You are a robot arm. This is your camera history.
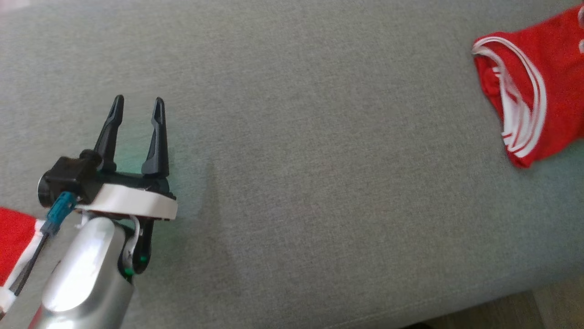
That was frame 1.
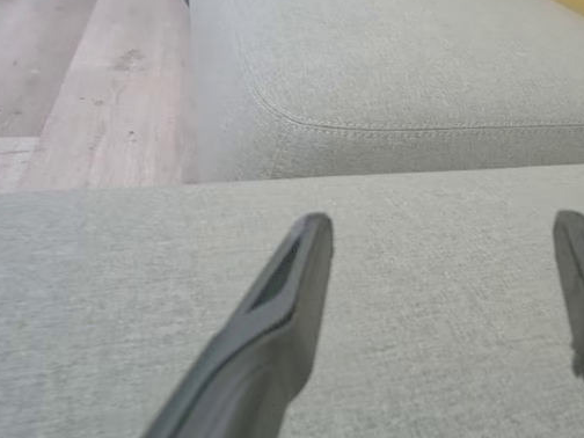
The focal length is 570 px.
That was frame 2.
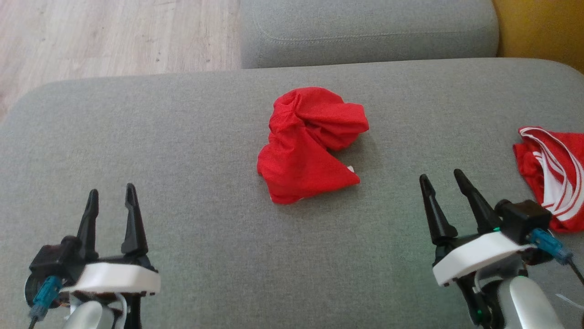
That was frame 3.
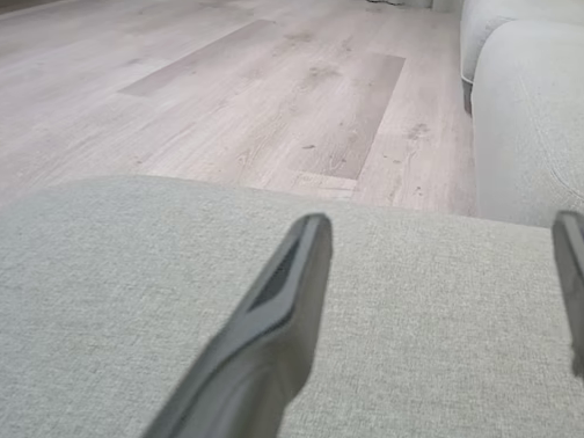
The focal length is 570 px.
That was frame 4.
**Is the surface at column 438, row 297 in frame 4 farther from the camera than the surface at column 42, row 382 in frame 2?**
yep

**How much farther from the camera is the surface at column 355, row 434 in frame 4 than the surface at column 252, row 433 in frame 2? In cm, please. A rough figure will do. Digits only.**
17

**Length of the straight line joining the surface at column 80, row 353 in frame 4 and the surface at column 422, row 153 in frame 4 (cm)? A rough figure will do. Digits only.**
125

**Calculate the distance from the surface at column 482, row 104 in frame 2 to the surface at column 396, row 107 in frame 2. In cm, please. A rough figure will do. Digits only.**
8

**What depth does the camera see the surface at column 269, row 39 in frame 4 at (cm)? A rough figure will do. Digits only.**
237

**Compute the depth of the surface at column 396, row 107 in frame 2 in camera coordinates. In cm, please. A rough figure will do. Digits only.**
47

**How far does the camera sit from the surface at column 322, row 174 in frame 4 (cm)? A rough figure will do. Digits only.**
131

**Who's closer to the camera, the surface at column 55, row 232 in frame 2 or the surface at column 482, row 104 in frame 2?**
surface at column 55, row 232 in frame 2

